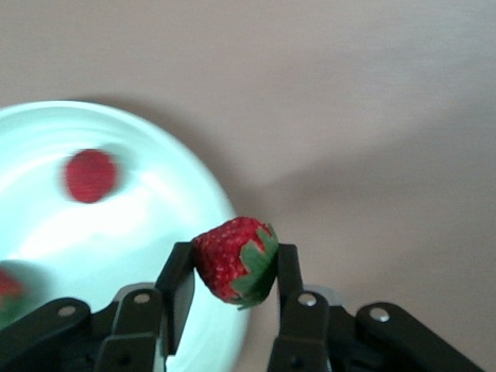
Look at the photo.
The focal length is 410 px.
**Question:** The red strawberry seen at [234, 255] width?
**Answer:** Best guess: 1.2 inches.

**Question:** Say the depth of the red strawberry seen at [234, 255].
**Answer:** About 5.6 inches.

